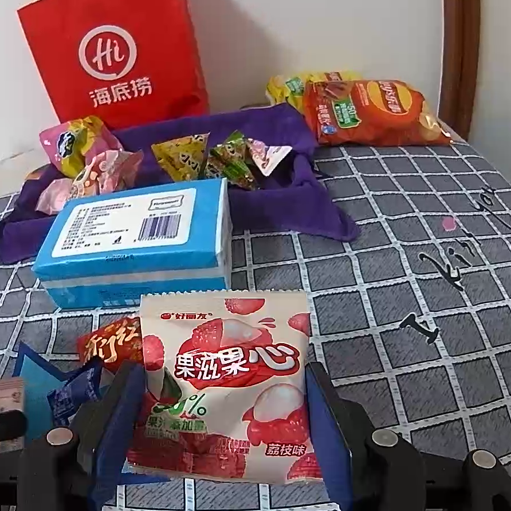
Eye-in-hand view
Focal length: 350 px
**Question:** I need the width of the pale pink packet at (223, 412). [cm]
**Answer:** 5.1 centimetres

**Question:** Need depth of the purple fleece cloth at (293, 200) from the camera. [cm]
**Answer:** 29.9 centimetres

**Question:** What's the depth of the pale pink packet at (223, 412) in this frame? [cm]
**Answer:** 10.6 centimetres

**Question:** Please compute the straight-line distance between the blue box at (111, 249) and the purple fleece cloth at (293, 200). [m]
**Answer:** 0.159 metres

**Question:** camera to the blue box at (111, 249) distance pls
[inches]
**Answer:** 9.8 inches

